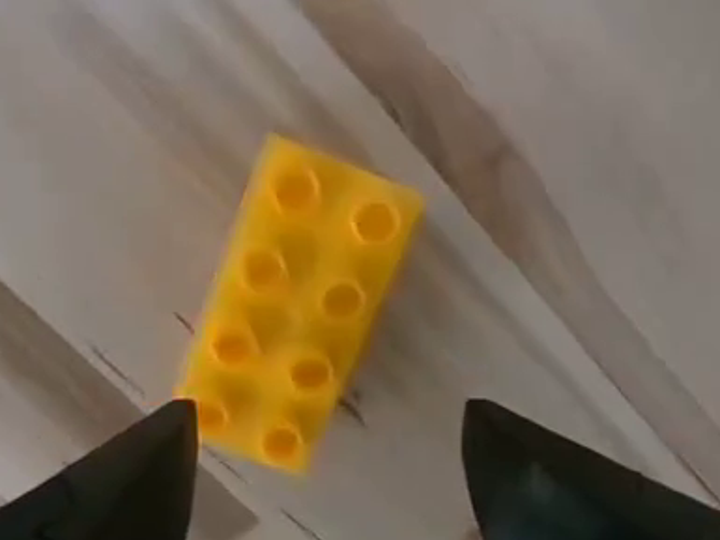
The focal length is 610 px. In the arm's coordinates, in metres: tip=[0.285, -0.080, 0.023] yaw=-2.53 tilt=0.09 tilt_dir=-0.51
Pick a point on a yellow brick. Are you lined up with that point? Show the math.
Yellow brick: pixel (296, 303)
Going straight down, the gripper lands at: (333, 405)
Offset right in the image ≈ -0.007 m
Offset up in the image ≈ 0.021 m
Image right, in the arm's axes = (cos(yaw), sin(yaw)) = (cos(-2.53), sin(-2.53)) = (-0.819, -0.574)
Image up, in the arm's axes = (-sin(yaw), cos(yaw)) = (0.574, -0.819)
Move = offset right × image right + offset up × image up = -0.007 × (-0.819, -0.574) + 0.021 × (0.574, -0.819) = (0.018, -0.013) m
New position = tip + move = (0.285, -0.080) + (0.018, -0.013) = (0.303, -0.093) m
Length of the move = √(0.018² + (-0.013)²) = 0.022 m
Lined up (within 0.02 m)? 0.022 ≥ 0.02, so no
